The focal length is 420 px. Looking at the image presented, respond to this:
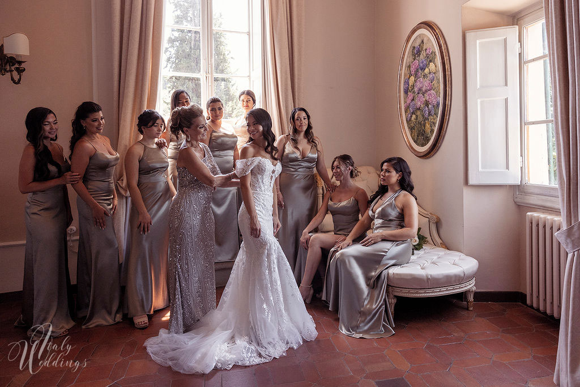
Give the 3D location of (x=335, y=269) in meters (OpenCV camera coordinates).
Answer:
(0.39, 0.65, 3.55)

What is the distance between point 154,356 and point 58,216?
57.9 inches

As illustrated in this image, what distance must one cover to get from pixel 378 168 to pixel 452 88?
1677mm

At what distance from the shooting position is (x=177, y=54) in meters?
4.73

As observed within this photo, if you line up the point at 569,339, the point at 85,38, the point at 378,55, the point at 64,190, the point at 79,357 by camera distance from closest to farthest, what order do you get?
the point at 569,339 → the point at 79,357 → the point at 64,190 → the point at 85,38 → the point at 378,55

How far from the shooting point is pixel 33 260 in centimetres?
336

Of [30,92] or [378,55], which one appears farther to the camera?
[378,55]

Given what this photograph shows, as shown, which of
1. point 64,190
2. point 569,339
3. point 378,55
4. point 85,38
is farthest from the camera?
point 378,55

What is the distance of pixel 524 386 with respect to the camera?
7.91 ft

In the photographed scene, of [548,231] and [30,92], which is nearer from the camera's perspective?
[548,231]

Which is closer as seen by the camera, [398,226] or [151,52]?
[398,226]

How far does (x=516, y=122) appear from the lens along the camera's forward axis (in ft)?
12.3

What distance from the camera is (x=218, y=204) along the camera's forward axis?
4.41 meters

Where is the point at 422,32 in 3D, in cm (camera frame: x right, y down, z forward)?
(138, -168, 432)

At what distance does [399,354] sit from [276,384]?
90 centimetres

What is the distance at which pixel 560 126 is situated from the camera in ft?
7.98

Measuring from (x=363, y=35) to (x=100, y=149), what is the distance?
141 inches

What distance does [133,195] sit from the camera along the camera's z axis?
11.4 ft

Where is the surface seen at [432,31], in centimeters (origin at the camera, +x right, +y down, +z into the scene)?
(141, -161, 412)

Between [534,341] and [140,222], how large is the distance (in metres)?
3.17

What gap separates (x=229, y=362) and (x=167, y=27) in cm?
370

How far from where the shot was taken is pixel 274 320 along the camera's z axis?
9.62 feet

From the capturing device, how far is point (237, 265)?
10.1 ft
